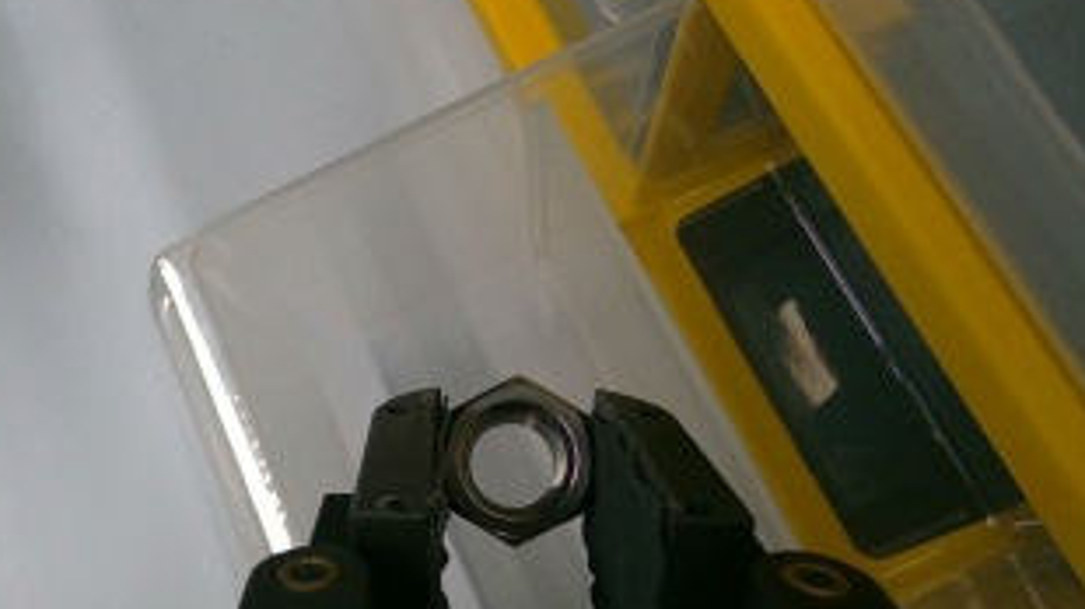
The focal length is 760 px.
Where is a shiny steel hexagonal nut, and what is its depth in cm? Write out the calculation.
Pixel: (516, 404)
Opposite edges: (518, 379), (518, 544)
Apparent size = 544 − 379 = 165 px
Physical size ≈ 2.6 cm
Distance = focal length × physical size ÷ apparent size = 760 × 2.6 ÷ 165 = 12.0 cm
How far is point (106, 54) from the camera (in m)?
0.272
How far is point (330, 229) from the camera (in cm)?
15.4
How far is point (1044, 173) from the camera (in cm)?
9.7
